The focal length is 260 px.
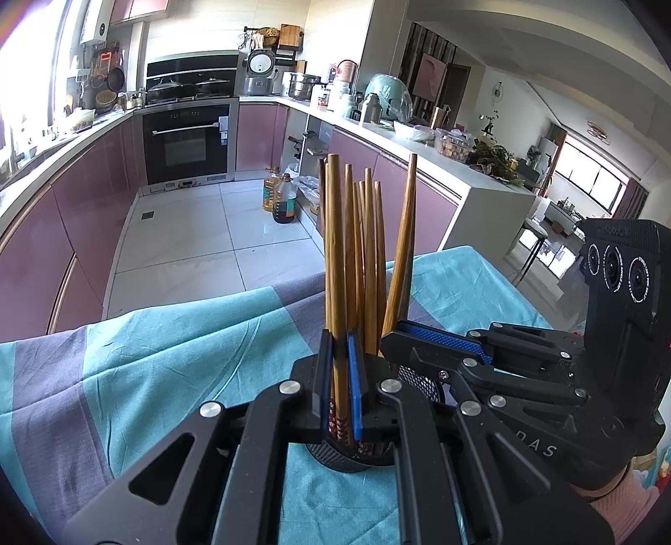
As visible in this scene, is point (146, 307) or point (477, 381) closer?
point (477, 381)

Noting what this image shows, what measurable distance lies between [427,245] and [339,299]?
737 mm

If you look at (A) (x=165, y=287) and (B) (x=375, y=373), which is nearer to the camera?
(B) (x=375, y=373)

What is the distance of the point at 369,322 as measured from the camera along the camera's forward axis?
152 mm

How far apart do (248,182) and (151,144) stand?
959mm

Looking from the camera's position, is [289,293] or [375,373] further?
[289,293]

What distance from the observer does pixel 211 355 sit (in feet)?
0.74

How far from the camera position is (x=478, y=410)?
0.07 m

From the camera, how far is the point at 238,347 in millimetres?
243

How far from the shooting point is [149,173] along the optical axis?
162.3 cm

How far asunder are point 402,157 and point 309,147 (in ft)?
3.04

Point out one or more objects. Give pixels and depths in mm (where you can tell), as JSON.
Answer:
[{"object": "pink sleeve", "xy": [625, 495]}, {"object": "built-in oven", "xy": [184, 146], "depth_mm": 1658}, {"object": "chopstick", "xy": [336, 260]}]

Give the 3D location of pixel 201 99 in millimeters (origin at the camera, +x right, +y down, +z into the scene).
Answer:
(-1060, -1340, 1479)

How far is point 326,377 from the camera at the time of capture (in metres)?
0.09

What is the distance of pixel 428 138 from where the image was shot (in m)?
0.94

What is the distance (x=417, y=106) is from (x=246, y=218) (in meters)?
2.81

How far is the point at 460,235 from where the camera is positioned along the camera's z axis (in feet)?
2.42

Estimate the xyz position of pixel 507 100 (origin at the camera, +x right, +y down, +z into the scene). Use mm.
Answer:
(3018, -3035, 3075)
